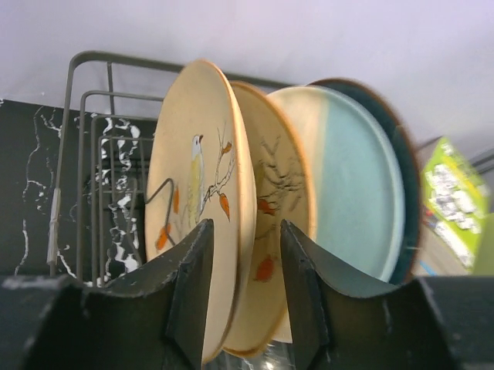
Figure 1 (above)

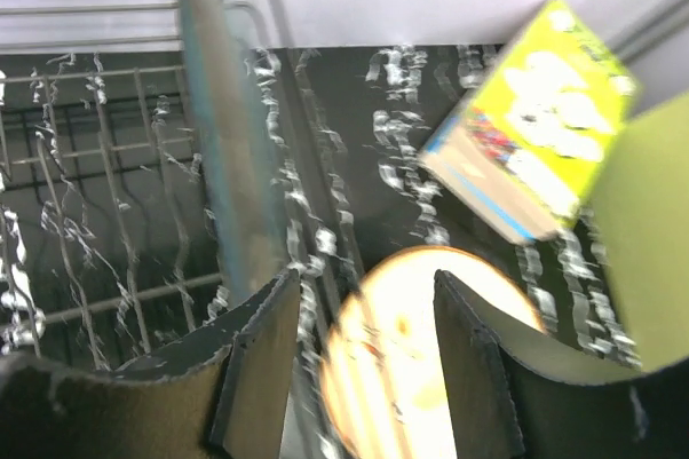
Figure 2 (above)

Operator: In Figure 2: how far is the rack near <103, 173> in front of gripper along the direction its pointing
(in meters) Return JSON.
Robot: {"estimate_m": 0.168}
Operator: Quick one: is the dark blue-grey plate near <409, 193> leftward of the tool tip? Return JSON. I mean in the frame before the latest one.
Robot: {"estimate": false}
